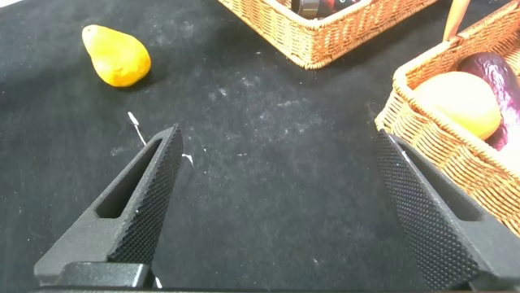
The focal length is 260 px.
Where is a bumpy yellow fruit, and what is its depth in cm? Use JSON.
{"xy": [118, 53], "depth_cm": 34.0}
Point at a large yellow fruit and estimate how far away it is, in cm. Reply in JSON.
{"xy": [456, 92], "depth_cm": 22.1}
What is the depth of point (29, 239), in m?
0.264
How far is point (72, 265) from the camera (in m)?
0.064
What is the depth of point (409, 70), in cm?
24.8
